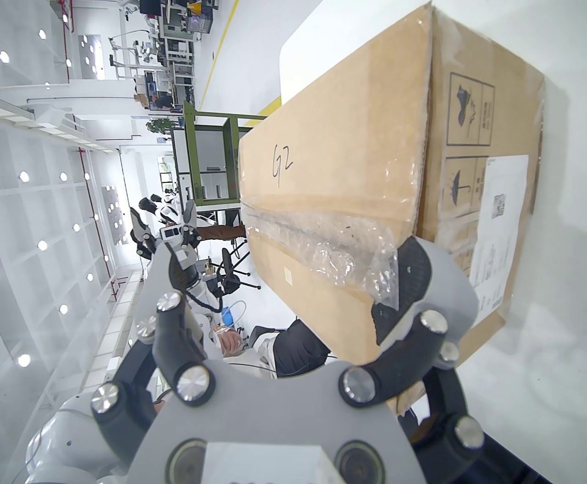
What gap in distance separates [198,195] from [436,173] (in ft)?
5.377

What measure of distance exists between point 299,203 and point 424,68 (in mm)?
126

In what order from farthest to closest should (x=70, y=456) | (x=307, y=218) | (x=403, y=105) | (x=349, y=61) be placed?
(x=70, y=456), (x=307, y=218), (x=349, y=61), (x=403, y=105)

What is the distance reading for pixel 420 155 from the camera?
9.9 centimetres

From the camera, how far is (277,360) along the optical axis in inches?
36.84

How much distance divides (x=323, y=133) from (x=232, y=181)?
180.6cm

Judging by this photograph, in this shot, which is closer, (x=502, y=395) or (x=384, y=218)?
(x=384, y=218)

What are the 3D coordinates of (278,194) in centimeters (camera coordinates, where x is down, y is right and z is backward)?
(-4.4, -0.5, -24.1)

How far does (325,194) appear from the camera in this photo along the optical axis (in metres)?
0.154

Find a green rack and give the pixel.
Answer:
(192, 146)

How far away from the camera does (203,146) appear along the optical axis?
1806 millimetres

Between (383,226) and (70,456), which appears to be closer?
(383,226)

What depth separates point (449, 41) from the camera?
8.1 centimetres

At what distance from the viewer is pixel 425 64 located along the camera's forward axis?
0.084 meters

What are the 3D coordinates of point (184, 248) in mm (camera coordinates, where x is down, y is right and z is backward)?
(25, -178, -399)

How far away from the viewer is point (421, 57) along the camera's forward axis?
0.085 m

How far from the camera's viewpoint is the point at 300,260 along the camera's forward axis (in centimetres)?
21.0

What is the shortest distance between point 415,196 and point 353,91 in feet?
0.248
